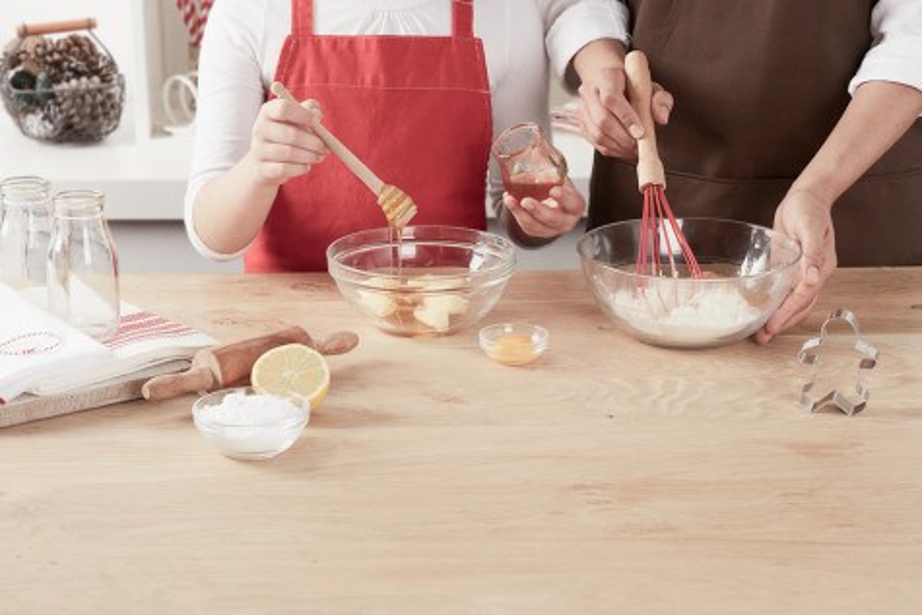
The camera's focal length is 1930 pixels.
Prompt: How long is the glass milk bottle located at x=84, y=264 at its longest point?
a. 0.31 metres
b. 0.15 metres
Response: b

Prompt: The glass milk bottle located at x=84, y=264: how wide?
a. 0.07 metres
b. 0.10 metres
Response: a

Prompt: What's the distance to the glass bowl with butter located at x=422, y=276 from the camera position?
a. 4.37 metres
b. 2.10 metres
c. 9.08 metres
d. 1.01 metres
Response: b

